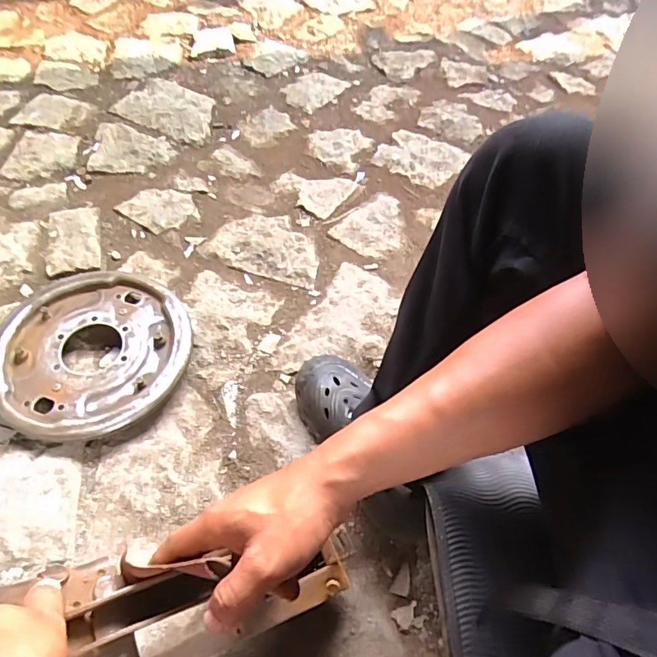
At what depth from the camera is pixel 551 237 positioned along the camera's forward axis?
1.207ft

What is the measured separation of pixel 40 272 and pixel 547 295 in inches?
32.70

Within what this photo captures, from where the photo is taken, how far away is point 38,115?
1.066 meters

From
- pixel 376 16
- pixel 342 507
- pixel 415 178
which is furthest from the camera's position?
pixel 376 16

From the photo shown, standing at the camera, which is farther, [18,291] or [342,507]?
[18,291]

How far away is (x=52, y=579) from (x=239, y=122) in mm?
1058

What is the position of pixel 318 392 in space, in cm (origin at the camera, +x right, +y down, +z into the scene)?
(-1.4, 9.0, 65.8)

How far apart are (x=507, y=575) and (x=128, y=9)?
65.38 inches

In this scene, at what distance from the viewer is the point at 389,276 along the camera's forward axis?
2.881 feet

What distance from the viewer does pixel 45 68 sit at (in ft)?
3.933

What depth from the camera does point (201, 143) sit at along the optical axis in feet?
3.536

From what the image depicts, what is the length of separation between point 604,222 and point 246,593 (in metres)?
0.294

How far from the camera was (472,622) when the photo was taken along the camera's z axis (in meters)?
0.441

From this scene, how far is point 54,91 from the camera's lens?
1.166m

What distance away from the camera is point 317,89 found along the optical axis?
122.3 centimetres

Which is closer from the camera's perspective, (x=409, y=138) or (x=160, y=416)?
(x=160, y=416)

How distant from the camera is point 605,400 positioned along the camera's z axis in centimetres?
32.9

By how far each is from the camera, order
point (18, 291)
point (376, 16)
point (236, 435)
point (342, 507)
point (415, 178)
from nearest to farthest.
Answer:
point (342, 507) → point (236, 435) → point (18, 291) → point (415, 178) → point (376, 16)

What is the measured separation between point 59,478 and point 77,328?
243 mm

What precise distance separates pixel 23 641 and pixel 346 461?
0.191 m

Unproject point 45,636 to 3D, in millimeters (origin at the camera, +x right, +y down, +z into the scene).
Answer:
(-143, 156, 227)

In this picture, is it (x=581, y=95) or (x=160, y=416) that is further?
(x=581, y=95)

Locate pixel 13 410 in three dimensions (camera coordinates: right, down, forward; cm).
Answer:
(-44.0, 11.5, 64.1)
